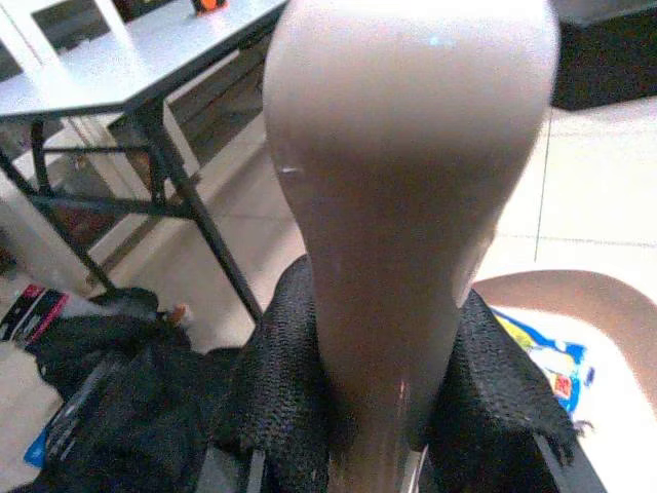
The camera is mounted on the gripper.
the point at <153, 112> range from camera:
594 millimetres
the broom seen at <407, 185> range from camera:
59 millimetres
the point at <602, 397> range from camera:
422 millimetres
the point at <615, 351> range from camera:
440 millimetres
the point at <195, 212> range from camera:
720 millimetres
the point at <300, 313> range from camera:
69 millimetres
